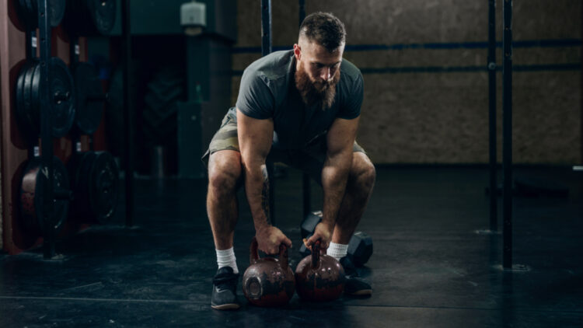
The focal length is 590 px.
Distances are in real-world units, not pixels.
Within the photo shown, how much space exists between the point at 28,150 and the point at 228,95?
16.1 feet

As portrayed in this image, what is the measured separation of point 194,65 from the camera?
21.7 feet

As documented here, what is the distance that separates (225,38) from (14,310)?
5.73 metres

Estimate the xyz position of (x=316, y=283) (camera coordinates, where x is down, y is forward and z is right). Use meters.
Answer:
(0.38, 1.88, 0.08)

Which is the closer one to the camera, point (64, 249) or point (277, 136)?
point (277, 136)

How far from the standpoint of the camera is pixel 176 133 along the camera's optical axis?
6730 mm

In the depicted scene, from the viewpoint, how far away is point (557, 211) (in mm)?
3934

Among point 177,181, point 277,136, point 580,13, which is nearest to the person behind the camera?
point 277,136

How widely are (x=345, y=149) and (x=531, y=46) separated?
635 centimetres

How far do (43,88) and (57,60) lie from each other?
34cm

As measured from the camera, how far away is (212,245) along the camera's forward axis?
2914 millimetres

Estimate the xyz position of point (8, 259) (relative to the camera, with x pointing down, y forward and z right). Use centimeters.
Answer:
(43, 264, -125)

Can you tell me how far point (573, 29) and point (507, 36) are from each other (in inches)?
231

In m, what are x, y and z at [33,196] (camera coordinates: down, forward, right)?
(0.15, 2.76, -1.20)

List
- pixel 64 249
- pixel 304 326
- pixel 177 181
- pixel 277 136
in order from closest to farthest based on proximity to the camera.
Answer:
pixel 304 326 → pixel 277 136 → pixel 64 249 → pixel 177 181

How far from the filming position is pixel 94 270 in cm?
243

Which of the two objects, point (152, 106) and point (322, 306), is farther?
point (152, 106)

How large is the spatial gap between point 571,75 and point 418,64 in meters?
1.88

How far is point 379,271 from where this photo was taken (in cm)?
236

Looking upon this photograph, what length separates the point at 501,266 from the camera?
241 cm

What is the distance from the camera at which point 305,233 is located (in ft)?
9.00

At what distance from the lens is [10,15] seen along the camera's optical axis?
106 inches

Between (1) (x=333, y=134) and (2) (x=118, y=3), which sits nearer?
(1) (x=333, y=134)
